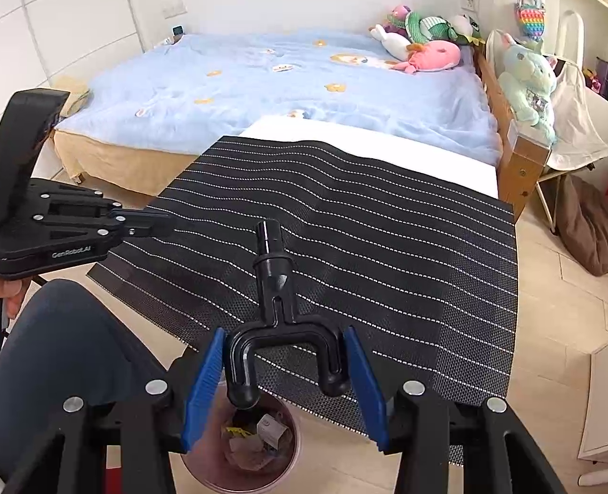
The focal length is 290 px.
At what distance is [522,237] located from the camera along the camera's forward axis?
2.890 ft

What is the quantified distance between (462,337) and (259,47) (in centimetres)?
154.6

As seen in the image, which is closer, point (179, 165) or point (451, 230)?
point (451, 230)

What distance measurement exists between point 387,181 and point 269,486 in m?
0.458

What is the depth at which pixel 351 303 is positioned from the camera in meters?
0.232

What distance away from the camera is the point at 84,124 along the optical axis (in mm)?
868

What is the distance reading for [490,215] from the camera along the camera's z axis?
0.944 ft

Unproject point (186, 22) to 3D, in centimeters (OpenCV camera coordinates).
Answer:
(-77.3, -158.9, 147.3)

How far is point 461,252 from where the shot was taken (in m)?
0.257

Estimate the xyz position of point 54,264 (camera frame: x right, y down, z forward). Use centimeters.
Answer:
(-14.5, 0.8, 12.5)

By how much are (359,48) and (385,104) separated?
2.399ft

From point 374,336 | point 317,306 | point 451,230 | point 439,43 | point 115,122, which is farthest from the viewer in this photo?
point 439,43

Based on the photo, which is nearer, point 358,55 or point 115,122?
point 115,122

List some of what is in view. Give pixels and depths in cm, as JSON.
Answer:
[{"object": "bed", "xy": [282, 90], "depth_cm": 74.8}, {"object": "white-topped counter", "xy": [377, 141], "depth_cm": 39.4}, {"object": "trash bin", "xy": [206, 467], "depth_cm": 39.7}]

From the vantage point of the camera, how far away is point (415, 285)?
0.237 metres

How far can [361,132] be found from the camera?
41.5 centimetres

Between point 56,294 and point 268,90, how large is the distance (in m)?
0.744

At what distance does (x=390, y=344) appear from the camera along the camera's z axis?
8.10 inches
